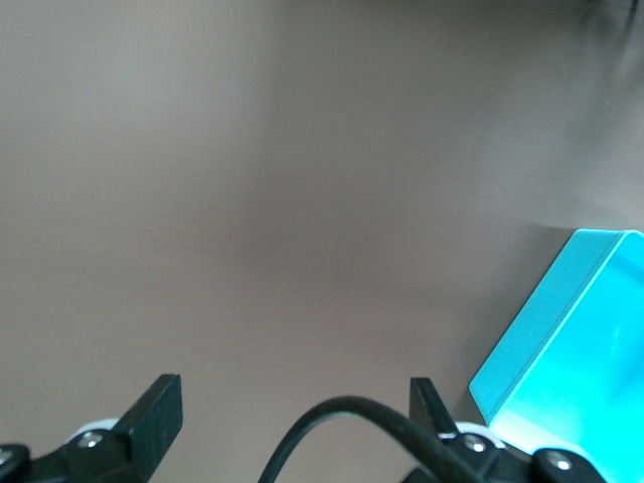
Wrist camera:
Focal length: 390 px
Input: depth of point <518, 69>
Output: 20.3 inches
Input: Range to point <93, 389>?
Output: 22.8 inches
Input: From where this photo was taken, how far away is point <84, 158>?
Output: 20.7 inches
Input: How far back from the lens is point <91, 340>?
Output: 22.4 inches
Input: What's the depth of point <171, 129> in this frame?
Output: 20.5 inches
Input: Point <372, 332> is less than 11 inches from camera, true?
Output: nope
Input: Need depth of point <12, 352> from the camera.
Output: 22.4 inches
